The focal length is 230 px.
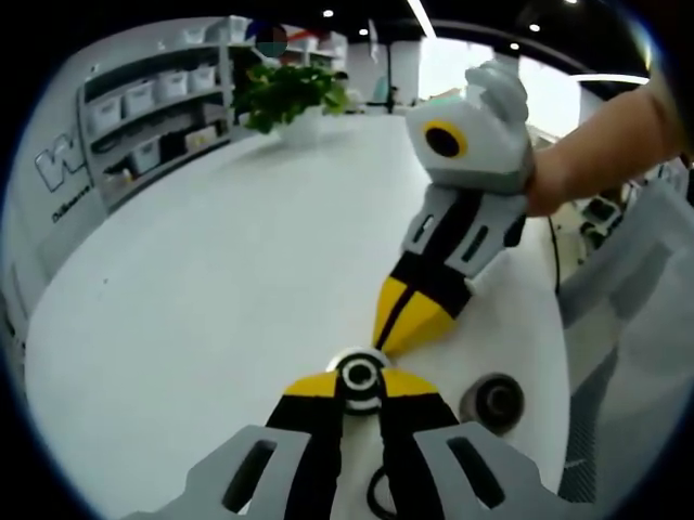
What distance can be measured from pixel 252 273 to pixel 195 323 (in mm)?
77

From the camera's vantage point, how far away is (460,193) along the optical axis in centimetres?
14.8

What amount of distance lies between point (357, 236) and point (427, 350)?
0.483 feet

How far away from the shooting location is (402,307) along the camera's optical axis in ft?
0.47

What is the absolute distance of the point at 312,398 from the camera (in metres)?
0.08

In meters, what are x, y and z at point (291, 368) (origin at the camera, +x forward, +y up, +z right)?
(0.143, -0.071, -0.044)

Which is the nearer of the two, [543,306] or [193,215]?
[543,306]

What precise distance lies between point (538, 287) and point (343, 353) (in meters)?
0.21

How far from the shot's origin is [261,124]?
0.56 m

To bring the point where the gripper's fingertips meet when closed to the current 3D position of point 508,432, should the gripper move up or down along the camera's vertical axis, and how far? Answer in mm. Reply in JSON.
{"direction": "down", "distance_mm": 50}

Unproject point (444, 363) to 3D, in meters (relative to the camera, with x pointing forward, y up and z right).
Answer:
(0.141, -0.068, 0.062)

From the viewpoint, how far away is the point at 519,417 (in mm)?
88

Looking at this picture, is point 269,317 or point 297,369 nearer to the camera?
point 297,369

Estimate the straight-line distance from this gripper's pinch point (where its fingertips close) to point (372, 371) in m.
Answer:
0.008

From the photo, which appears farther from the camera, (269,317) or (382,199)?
(382,199)

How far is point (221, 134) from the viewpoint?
1905mm

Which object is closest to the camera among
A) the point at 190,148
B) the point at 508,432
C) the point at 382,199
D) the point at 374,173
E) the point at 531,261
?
the point at 508,432

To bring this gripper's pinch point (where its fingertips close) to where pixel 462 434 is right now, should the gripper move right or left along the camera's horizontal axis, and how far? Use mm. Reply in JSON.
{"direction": "right", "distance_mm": 30}

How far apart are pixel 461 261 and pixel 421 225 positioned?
0.158ft

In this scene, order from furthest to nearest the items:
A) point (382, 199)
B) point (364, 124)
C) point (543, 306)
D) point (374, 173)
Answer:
point (364, 124) → point (374, 173) → point (382, 199) → point (543, 306)

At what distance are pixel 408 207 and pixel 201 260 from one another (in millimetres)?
277

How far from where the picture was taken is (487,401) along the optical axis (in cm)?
9.9

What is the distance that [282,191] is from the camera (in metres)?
0.37

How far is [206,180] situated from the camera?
490 mm

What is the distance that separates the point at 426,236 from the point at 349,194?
8.38 inches

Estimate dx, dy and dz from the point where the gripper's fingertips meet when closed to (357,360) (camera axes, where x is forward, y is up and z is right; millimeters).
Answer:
(11, 3, -2)

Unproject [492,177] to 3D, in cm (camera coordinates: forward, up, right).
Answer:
(11.1, 5.2, 8.1)
